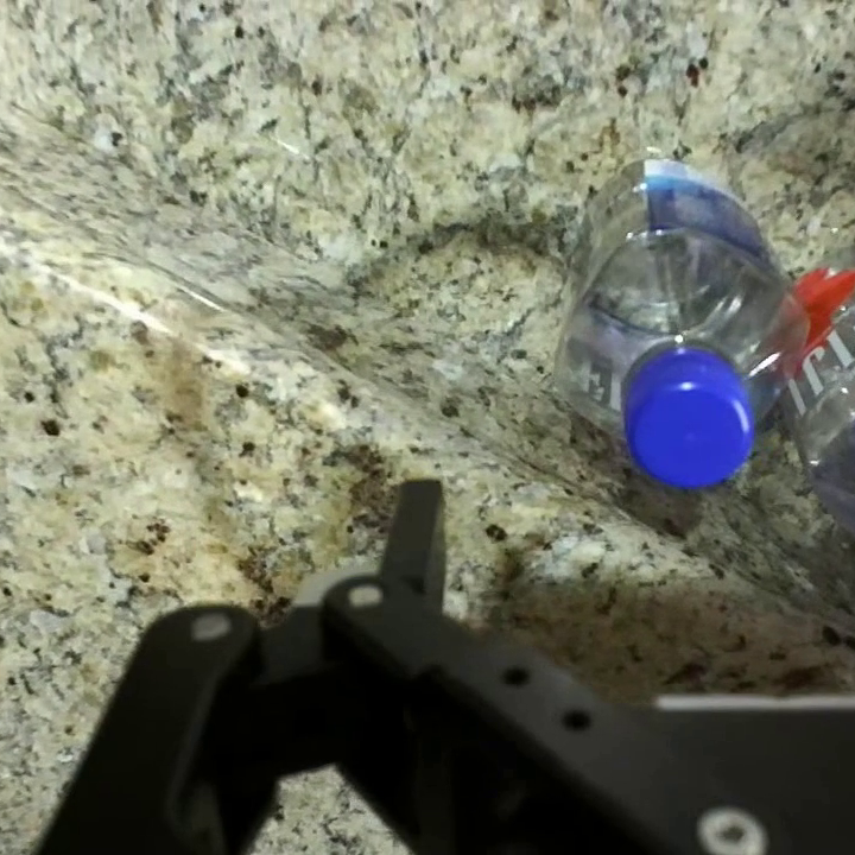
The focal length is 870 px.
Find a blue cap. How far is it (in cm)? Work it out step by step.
Pixel: (688, 419)
Endpoints: (679, 348), (697, 487)
Apparent span = √((697 - 679)² + (487 - 348)²) = 140 px
Actual span ≈ 3.3 cm
Distance from the camera = focal length · actual span / apparent span = 870 · 3.3 / 140 = 20.5 cm
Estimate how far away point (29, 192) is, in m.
0.309
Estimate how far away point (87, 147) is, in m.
0.360
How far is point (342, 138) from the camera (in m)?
0.352
